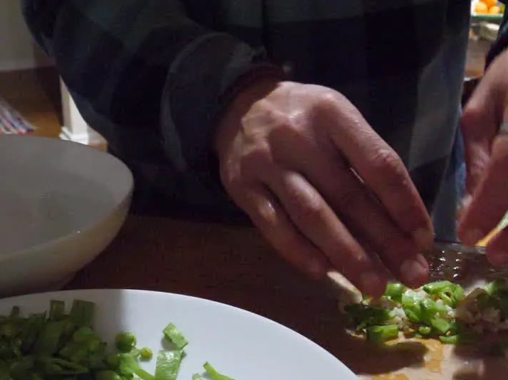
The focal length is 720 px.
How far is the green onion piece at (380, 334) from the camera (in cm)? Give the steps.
Endpoints: (365, 335), (398, 333)
Real span: about 3.1 cm
Apparent span = sqrt((398 - 365)^2 + (335 - 333)^2) = 33 px
Distance = focal length * real span / apparent span = 720 * 3.1 / 33 = 67.6 cm
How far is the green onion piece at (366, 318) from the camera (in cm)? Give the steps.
Endpoints: (346, 317), (390, 317)
Real span: about 4.3 cm
Apparent span = 390 - 346 = 44 px
Distance = focal length * real span / apparent span = 720 * 4.3 / 44 = 70.4 cm
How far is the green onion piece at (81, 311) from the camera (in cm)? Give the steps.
Endpoints: (79, 299), (79, 326)
Real span: about 2.4 cm
Apparent span = 326 - 299 = 27 px
Distance = focal length * real span / apparent span = 720 * 2.4 / 27 = 64.0 cm
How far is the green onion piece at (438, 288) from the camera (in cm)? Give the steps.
Endpoints: (422, 289), (458, 285)
Real span: about 3.7 cm
Apparent span = sqrt((458 - 422)^2 + (289 - 285)^2) = 36 px
Distance = focal length * real span / apparent span = 720 * 3.7 / 36 = 74.0 cm
